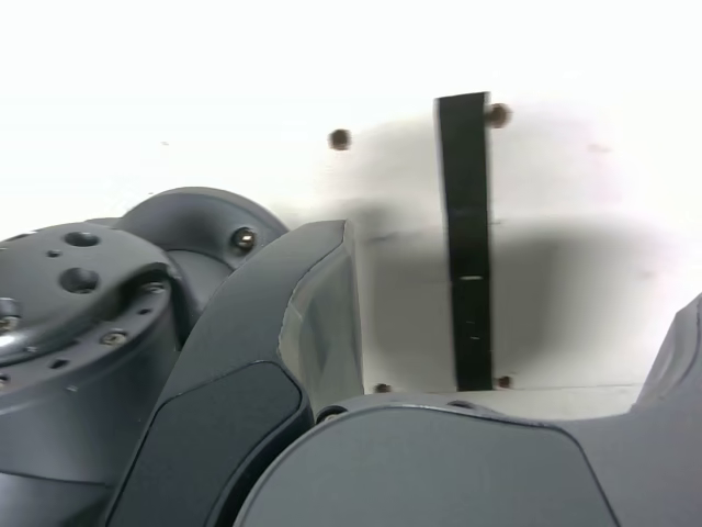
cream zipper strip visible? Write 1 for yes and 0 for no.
0

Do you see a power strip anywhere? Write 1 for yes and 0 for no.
0

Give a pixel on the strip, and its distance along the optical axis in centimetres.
(467, 243), 19.4 cm

